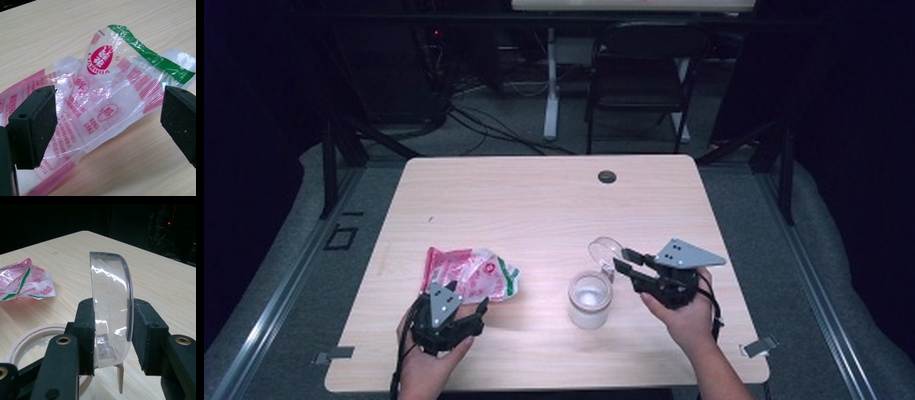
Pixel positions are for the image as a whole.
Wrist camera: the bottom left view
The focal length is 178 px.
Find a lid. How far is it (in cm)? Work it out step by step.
Position in the image: (111, 305)
Opposite edges: (94, 309), (132, 308)
Apparent span = √((132 − 94)² + (309 − 308)²) = 38 px
Real span ≈ 2.0 cm
Depth = focal length × real span ÷ apparent span = 178 × 2.0 ÷ 38 = 9.4 cm
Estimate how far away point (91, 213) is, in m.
1.508
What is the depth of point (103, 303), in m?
0.090
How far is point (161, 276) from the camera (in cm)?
44.2
